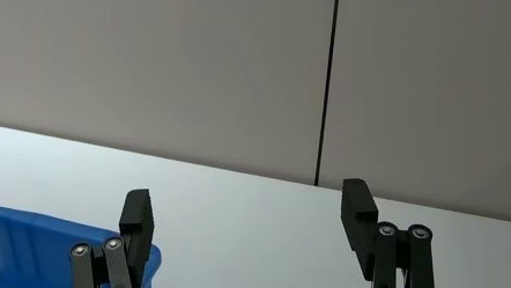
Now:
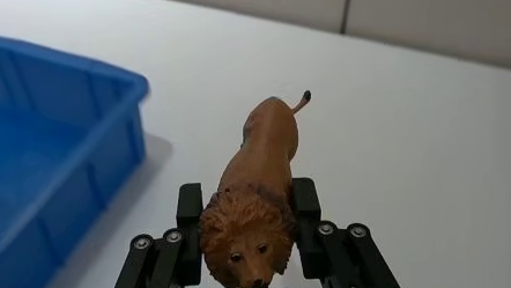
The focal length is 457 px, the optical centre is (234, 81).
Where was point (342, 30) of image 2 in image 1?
[316, 182]
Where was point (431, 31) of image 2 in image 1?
[395, 182]
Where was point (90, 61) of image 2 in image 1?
[105, 233]
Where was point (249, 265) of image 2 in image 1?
out of view
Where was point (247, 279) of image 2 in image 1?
out of view
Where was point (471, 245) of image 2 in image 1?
out of view
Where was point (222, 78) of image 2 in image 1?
[215, 235]
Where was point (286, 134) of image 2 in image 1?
out of view
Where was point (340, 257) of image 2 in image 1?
on the gripper
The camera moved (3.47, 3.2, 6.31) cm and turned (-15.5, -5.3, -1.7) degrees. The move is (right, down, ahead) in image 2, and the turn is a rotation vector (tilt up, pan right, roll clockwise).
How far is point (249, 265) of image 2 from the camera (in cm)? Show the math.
In image 1: out of view, so can't triangulate
Depth ≈ 14.0 cm
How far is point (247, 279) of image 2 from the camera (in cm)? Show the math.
In image 1: out of view, so can't triangulate
Depth ≈ 13.7 cm
